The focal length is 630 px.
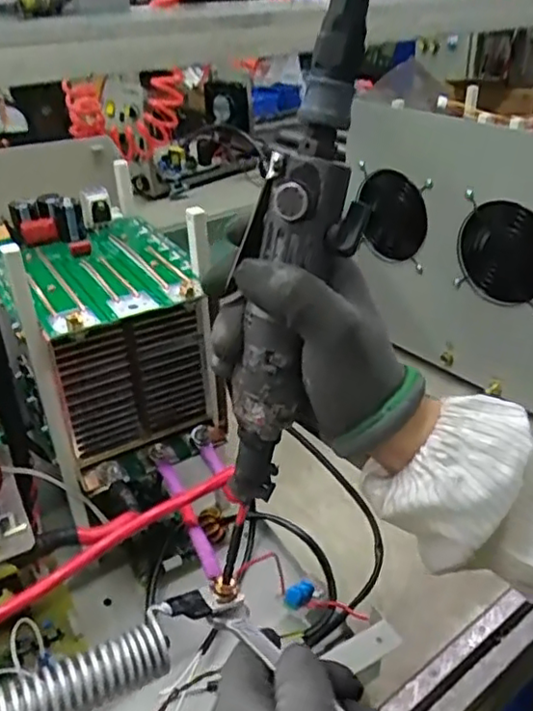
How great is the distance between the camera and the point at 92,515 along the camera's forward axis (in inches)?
19.75

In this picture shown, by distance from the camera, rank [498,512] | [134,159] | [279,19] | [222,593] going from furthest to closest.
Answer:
[134,159] → [279,19] → [222,593] → [498,512]

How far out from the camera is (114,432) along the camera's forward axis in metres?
0.493

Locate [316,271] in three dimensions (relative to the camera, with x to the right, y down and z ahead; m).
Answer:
(0.025, -0.043, 0.316)

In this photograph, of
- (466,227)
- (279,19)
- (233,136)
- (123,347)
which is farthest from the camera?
(233,136)

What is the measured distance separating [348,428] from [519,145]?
43.2cm

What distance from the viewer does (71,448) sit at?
0.465 meters

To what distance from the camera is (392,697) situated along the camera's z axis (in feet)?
1.492

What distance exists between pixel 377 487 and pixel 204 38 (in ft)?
2.809

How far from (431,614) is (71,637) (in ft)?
0.904

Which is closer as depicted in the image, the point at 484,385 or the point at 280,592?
the point at 280,592

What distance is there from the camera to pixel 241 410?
34.0 cm

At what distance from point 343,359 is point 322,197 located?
0.080 m

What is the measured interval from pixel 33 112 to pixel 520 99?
1342 millimetres

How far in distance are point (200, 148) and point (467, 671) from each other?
4.667 ft

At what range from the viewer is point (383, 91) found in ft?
7.437

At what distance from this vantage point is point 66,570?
15.33 inches

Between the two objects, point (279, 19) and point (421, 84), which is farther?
point (421, 84)

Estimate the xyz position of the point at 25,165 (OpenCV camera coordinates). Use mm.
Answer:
(-217, -171, 572)

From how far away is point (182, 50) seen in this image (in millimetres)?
1023

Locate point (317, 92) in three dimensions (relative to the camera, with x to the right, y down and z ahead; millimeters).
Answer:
(24, -122, 292)

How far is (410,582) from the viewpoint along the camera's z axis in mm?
518

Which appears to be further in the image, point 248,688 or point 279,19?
point 279,19
